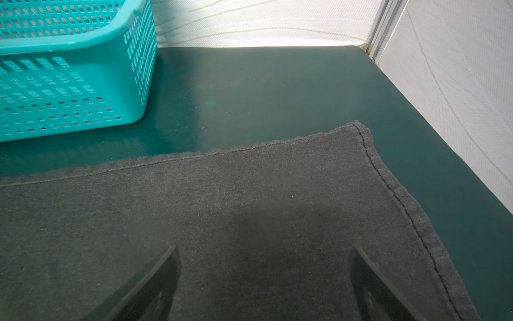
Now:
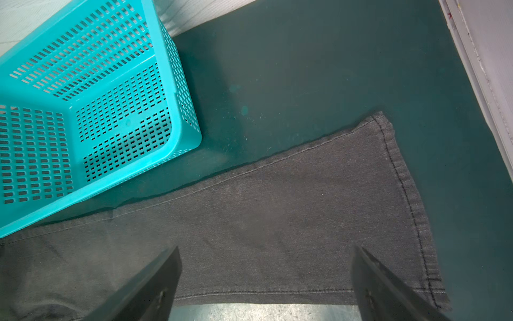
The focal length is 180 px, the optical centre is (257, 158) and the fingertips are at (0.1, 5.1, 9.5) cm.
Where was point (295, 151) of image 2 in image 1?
[261, 143]
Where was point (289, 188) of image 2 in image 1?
[247, 181]
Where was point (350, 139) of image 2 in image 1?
[327, 140]
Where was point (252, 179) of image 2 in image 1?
[194, 165]
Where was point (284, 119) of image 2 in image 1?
[252, 116]
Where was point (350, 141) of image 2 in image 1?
[327, 142]
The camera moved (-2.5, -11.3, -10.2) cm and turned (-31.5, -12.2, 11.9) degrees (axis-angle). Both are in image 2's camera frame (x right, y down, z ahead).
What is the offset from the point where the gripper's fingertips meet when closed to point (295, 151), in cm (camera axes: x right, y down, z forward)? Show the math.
Match in image 1: (261, 143)
Lens distortion: small
Corrected for the turn = (261, 143) rotated by (31.5, 12.2, -11.9) degrees = (290, 18)
Shift in y = 18 - 151 = -133 px
Pixels from centre = 18 - 158 = -140 px
Depth = (focal length * move down - pixels from centre * move ahead) / shift = (180 * (-11.3) - (-140) * (-10.2)) / (-133) = (-2034 - 1428) / (-133) = -3462 / (-133) = 26.0 cm
Right of the camera = (x - centre x) * depth / focal length = (295 - 257) * 26.0 / 180 = 5.5 cm
Down from the camera = (y - centre y) * depth / focal length = (151 - 158) * 26.0 / 180 = -1.0 cm
From the fingertips = (right, down, depth) - fingertips = (5.5, -1.0, 26.0) - (0.1, 5.1, 9.5) = (5.4, -6.1, 16.5) cm
Between the fingers? no
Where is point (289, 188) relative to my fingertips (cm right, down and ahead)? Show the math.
Match in image 1: (247, 181)
Lens distortion: small
Corrected for the turn = (247, 181) rotated by (31.5, 12.2, -11.9) degrees = (281, 74)
Shift in y = 74 - 188 = -114 px
Pixels from centre = 74 - 158 = -84 px
Depth = (focal length * move down - pixels from centre * move ahead) / shift = (180 * (-11.3) - (-84) * (-10.2)) / (-114) = (-2034 - 856.8) / (-114) = -2890.8 / (-114) = 25.4 cm
Right of the camera ≈ 4.6 cm
Down from the camera ≈ 3.9 cm
From the fingertips = (right, down, depth) - fingertips = (4.6, 3.9, 25.4) - (0.1, 5.1, 9.5) = (4.5, -1.2, 15.9) cm
Between the fingers? no
